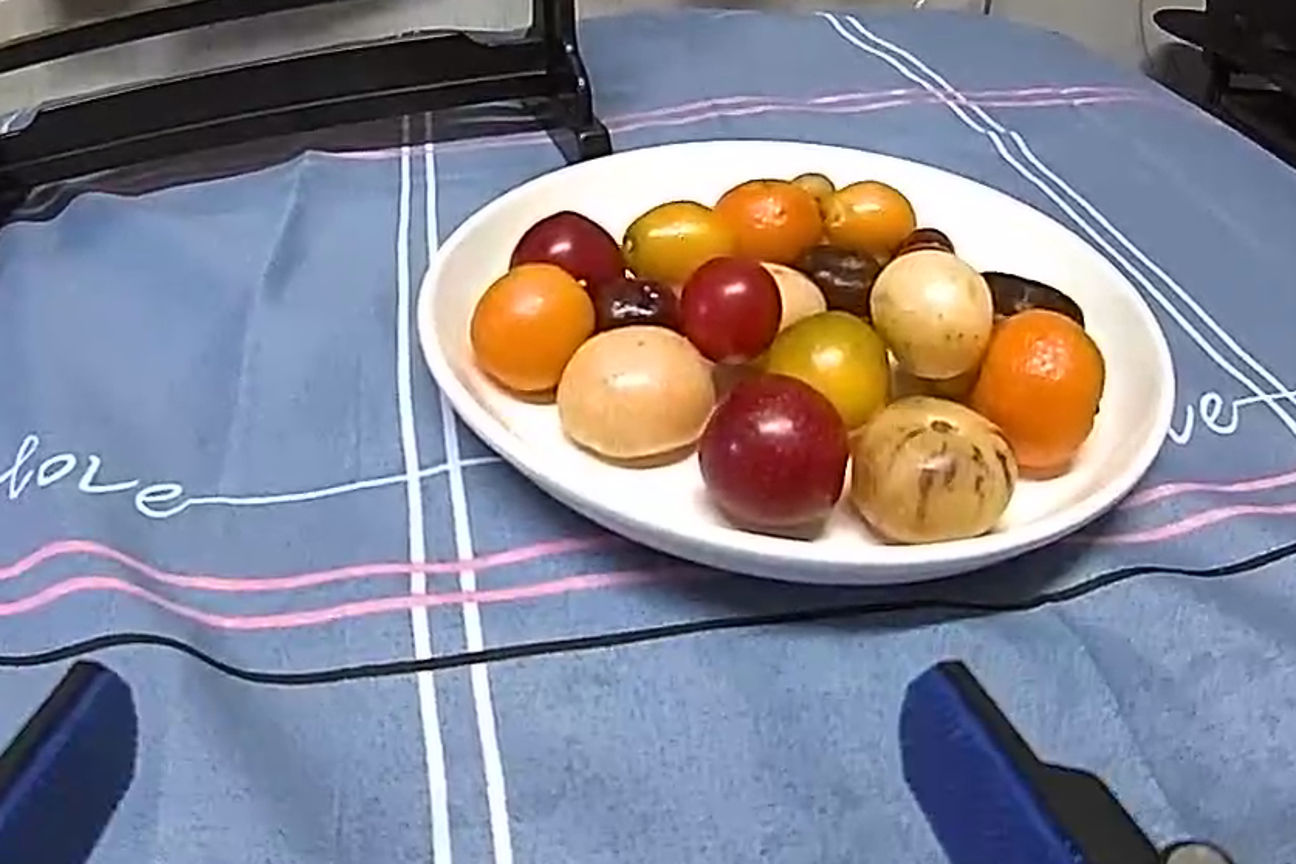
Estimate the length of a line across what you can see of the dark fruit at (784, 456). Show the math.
Actual size ≈ 3.9 cm
Endpoints: (702, 436), (846, 472)
Size in pixels = sqrt((846 - 702)^2 + (472 - 436)^2) = 148 px
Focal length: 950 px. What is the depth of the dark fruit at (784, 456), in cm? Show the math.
Depth = focal length * actual size / size in pixels = 950 * 3.9 / 148 = 25.0 cm
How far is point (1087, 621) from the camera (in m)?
0.217
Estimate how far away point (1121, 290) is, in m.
0.294
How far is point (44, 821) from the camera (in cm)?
8.2
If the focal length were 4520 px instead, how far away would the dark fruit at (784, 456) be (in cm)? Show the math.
Depth = focal length * actual size / size in pixels = 4520 * 3.9 / 148 = 119.1 cm
